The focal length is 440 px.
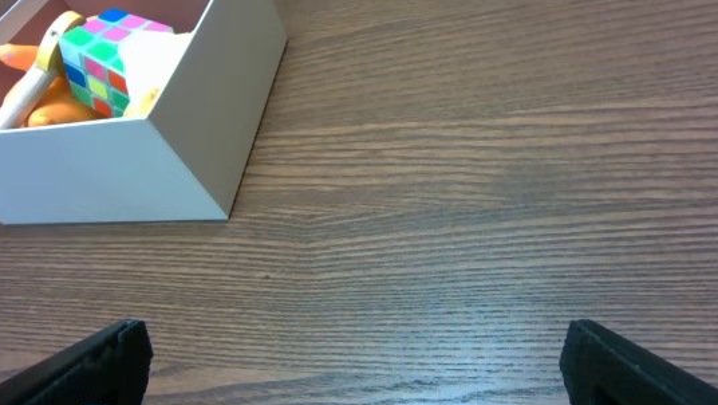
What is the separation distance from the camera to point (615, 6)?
1.030ft

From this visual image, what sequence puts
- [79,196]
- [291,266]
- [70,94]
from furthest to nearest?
[70,94], [79,196], [291,266]

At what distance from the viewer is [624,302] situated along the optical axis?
7.79 inches

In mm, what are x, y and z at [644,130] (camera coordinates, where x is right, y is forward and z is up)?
(163, 247, 41)

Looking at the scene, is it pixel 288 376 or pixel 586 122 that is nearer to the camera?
pixel 288 376

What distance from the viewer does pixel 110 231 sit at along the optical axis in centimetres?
29.0

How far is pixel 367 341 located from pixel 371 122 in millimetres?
148

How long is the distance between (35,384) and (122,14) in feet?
1.054

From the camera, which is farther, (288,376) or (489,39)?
(489,39)

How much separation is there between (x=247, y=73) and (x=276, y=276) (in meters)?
0.145

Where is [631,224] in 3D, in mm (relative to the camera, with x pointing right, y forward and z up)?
(135, 218, -11)

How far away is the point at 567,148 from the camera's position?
0.826 feet

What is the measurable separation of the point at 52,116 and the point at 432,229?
0.869 ft

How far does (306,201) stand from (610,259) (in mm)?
166

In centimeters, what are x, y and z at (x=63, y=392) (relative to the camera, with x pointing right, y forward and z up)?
(-4.8, 6.9, -3.0)

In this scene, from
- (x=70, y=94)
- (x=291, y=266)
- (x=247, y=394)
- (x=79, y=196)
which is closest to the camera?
(x=247, y=394)

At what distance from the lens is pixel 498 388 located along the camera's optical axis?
0.189 metres

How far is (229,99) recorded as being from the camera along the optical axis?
0.898 feet

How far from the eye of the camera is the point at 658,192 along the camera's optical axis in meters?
0.224

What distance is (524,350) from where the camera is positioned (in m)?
0.195

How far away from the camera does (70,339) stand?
0.812ft

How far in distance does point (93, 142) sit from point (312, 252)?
0.426 ft

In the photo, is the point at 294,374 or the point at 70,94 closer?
the point at 294,374
